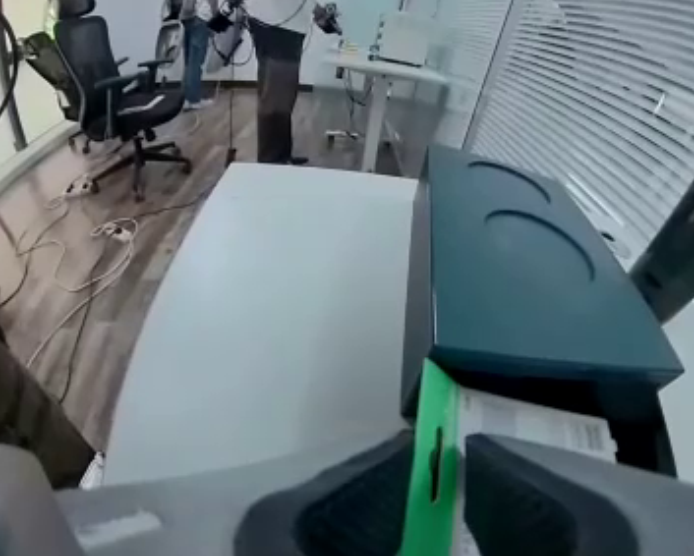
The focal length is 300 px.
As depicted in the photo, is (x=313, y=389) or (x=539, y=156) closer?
(x=313, y=389)

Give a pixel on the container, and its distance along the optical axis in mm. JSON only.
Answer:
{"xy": [665, 431], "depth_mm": 82}

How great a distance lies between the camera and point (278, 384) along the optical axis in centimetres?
16.8

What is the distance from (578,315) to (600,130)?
60.5cm

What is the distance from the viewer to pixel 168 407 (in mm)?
153

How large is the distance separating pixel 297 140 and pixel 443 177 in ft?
8.18

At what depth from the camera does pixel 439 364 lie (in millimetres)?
109

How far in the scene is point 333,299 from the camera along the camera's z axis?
0.21 m

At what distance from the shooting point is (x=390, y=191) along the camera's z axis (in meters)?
0.33

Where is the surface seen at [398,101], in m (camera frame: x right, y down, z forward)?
(0.385, -1.586, 2.427)

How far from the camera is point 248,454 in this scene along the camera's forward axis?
139 millimetres

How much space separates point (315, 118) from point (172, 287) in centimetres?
311.2

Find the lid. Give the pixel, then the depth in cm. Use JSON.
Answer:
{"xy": [527, 283], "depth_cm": 13.2}

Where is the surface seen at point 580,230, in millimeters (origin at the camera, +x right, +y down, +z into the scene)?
(177, -39, 181)

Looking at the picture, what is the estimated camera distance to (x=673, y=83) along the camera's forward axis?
250mm

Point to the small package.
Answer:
(431, 490)

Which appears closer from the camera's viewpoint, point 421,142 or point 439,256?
point 439,256

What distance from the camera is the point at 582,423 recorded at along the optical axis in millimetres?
107

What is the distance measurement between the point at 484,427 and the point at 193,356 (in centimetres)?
16.7

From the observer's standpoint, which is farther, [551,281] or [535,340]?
[551,281]
